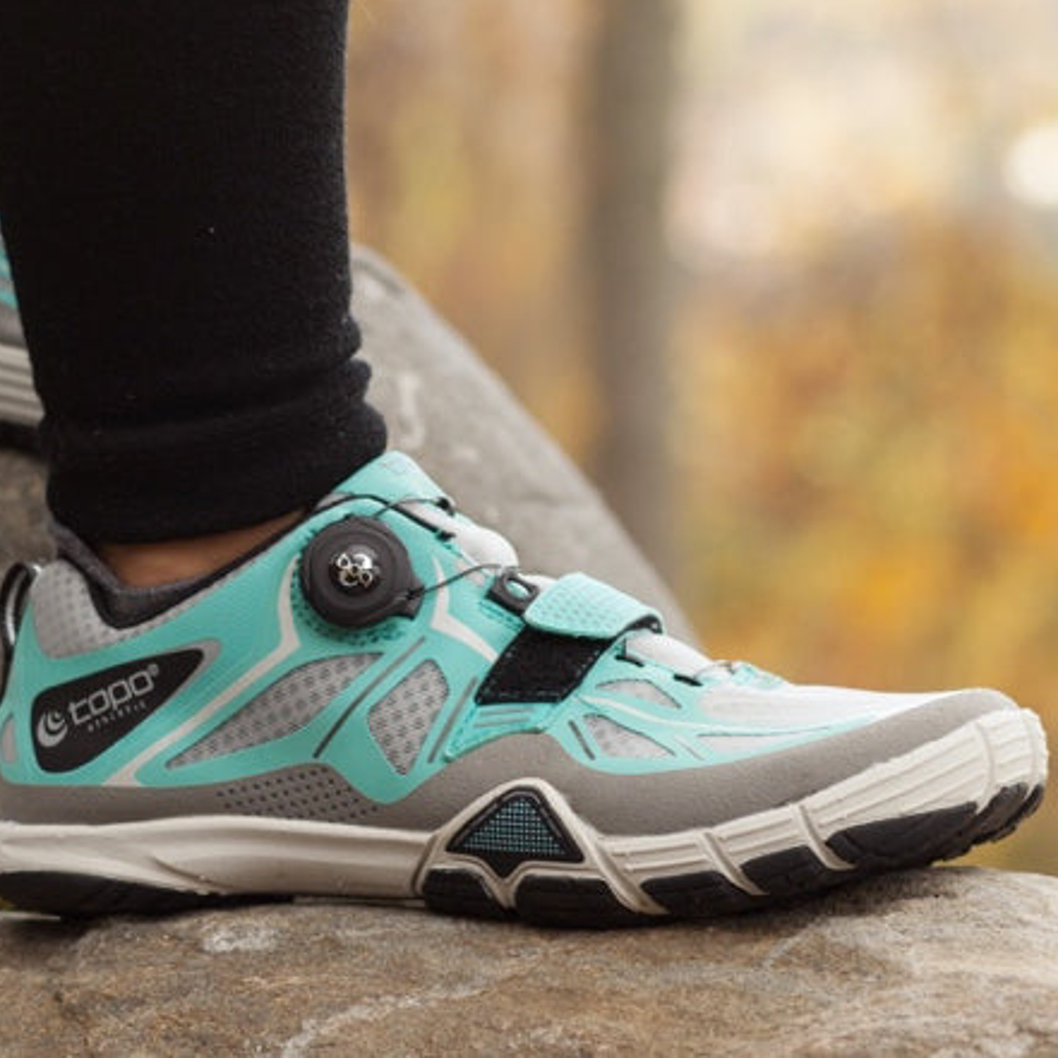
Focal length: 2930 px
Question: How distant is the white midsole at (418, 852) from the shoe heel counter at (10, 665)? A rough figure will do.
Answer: 5 inches.

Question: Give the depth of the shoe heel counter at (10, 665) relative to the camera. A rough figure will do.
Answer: 31 inches.

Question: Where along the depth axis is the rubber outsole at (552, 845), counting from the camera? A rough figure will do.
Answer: 28 inches.

